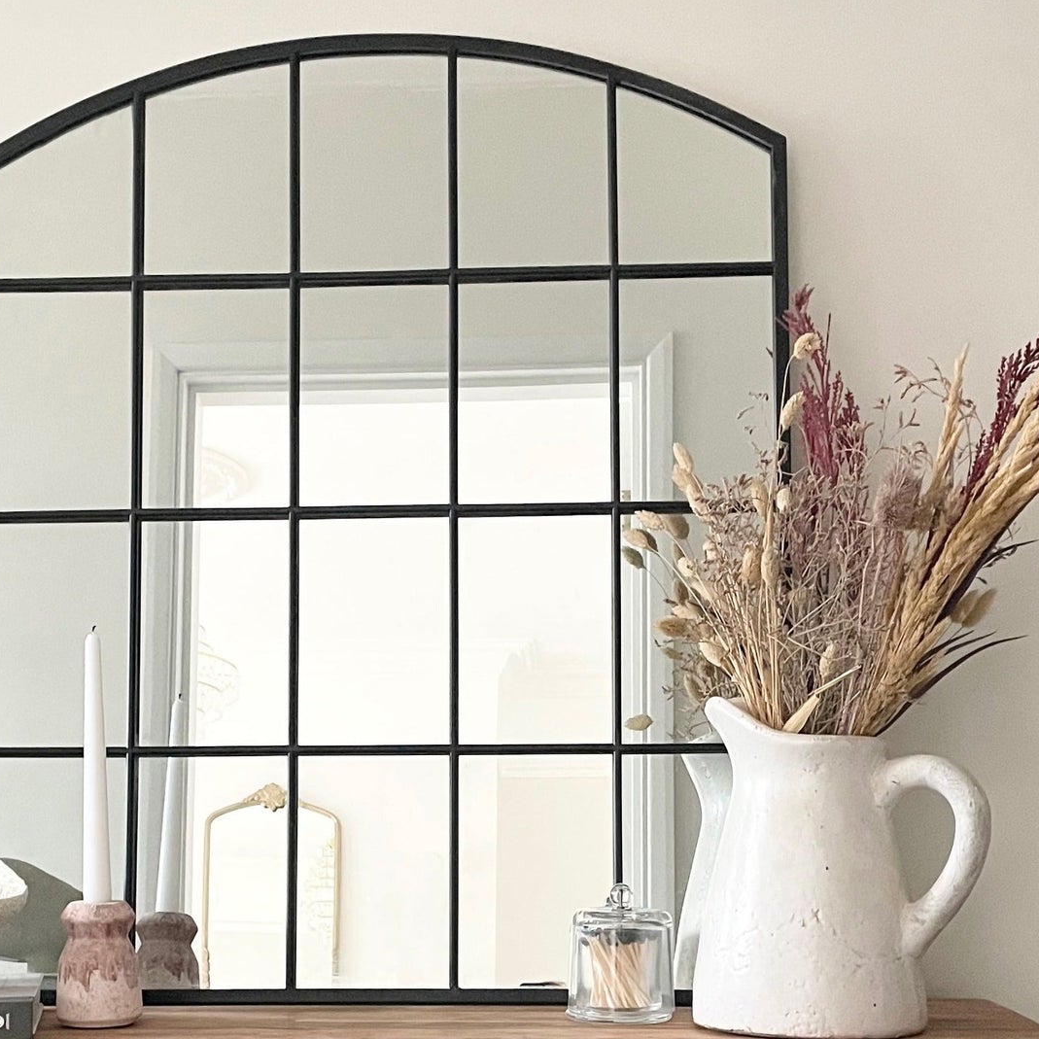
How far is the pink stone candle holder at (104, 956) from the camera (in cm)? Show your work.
Edge pixels: (100, 901), (100, 1028)
Real span ≈ 11.8 cm
Span in pixels = 1028 - 901 = 127 px
Focal length ≈ 1650 px
Depth = focal length × real span / span in pixels = 1650 × 11.8 / 127 = 153.3 cm
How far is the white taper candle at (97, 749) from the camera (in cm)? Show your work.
Edge pixels: (97, 630), (95, 903)
Real span ≈ 25.6 cm
Span in pixels = √((97 - 95)² + (903 - 630)²) = 273 px
Depth = focal length × real span / span in pixels = 1650 × 25.6 / 273 = 154.7 cm
